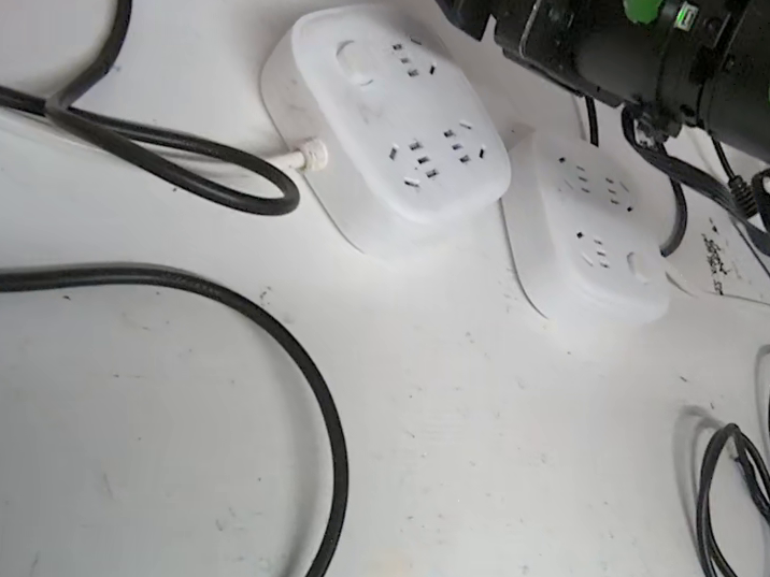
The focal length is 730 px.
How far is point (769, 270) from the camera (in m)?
0.58
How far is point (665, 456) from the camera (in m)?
0.40
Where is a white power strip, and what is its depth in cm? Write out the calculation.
Position in the image: (589, 262)
Opposite edges: (558, 134), (603, 321)
Apparent size = sqrt((603 - 558)^2 + (321 - 134)^2) = 192 px
Physical size ≈ 9.6 cm
Depth = focal length * physical size / apparent size = 730 * 9.6 / 192 = 36.5 cm
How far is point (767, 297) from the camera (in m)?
0.57
